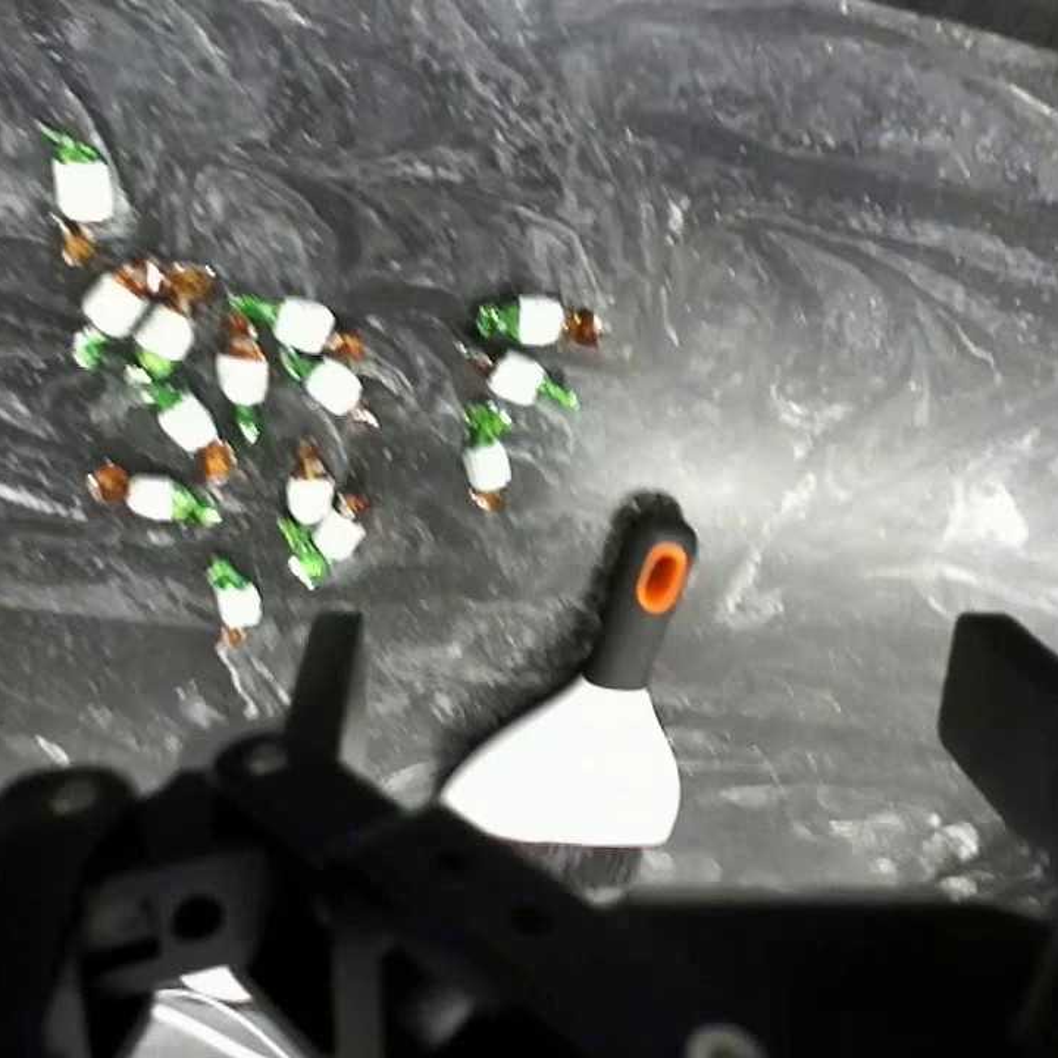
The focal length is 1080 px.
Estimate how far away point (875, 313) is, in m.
0.51
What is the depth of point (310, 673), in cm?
13.6
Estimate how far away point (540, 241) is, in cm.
46.8
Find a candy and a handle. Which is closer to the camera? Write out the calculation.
Candy: at (529, 321), depth: about 47.8 cm
Handle: at (659, 545), depth: about 54.0 cm
Depths: 47.8 < 54.0
Answer: candy
